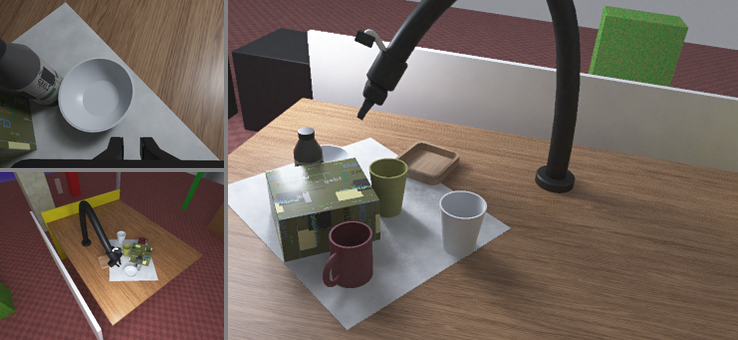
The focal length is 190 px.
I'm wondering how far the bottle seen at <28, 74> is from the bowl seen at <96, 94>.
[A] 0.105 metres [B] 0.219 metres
A
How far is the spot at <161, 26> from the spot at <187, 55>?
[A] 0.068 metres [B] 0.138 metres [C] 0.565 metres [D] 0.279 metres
A
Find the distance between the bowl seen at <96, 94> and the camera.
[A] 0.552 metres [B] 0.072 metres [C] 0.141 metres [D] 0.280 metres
D
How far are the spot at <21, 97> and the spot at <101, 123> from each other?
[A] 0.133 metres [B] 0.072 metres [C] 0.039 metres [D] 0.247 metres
A
